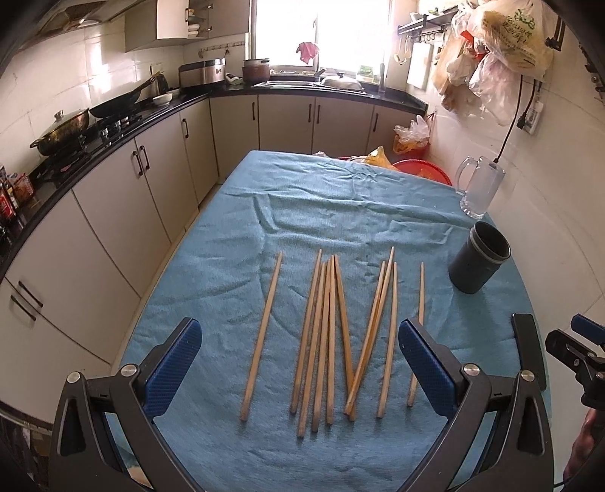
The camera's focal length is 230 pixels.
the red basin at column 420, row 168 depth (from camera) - 0.899 metres
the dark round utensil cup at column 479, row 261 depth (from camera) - 0.274 metres
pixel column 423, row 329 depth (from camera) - 0.089 metres
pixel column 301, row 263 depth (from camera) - 0.343 metres
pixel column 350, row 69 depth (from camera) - 1.413 metres
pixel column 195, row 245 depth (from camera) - 0.350 metres
